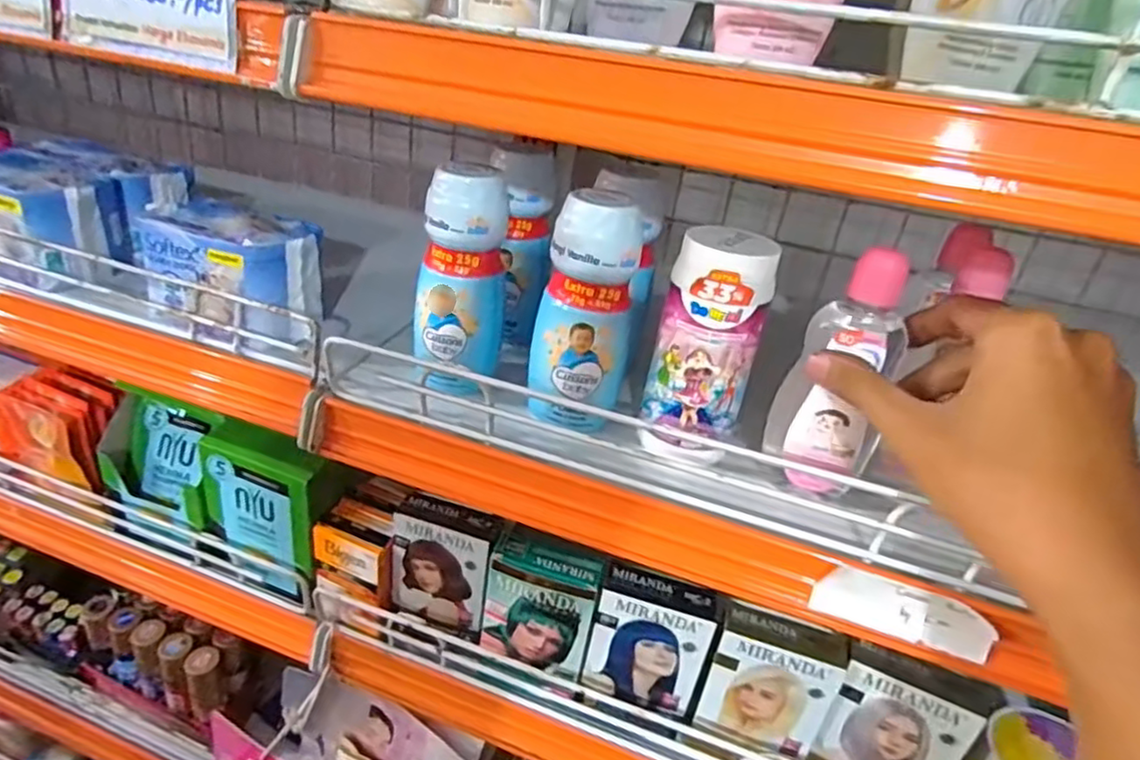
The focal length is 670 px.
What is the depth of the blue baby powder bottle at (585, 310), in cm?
36.2
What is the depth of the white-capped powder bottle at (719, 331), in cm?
35.5
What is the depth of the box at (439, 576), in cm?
45.8
